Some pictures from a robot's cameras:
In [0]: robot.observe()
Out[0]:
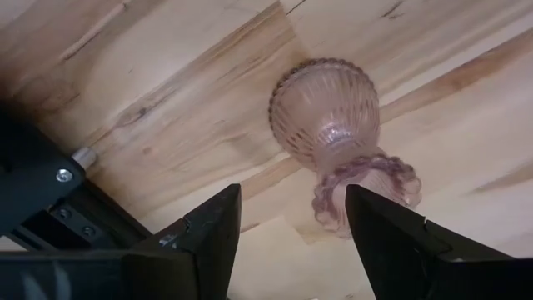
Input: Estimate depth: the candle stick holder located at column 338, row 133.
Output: 14.0 cm
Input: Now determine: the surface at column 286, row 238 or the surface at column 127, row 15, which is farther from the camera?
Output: The surface at column 286, row 238
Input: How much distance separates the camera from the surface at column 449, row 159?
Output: 19.6 cm
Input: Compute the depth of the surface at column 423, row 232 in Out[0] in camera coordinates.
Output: 6.6 cm
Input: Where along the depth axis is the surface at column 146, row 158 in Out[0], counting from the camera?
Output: 19.7 cm
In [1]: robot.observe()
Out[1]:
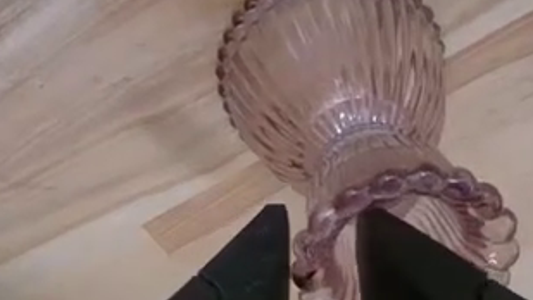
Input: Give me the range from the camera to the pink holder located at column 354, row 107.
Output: 12.6 cm
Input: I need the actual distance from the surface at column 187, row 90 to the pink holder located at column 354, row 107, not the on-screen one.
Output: 6.9 cm
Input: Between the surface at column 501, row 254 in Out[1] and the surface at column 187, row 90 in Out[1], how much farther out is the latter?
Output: 8.2 cm
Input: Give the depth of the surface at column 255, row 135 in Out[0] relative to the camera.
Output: 18.7 cm
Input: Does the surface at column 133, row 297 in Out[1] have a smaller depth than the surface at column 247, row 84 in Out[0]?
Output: No
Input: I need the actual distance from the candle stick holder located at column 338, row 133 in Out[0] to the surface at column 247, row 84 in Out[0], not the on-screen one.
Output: 6.5 cm
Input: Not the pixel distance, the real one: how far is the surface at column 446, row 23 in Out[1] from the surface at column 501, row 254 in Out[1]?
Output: 9.3 cm
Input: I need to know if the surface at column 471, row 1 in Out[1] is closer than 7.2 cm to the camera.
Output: No
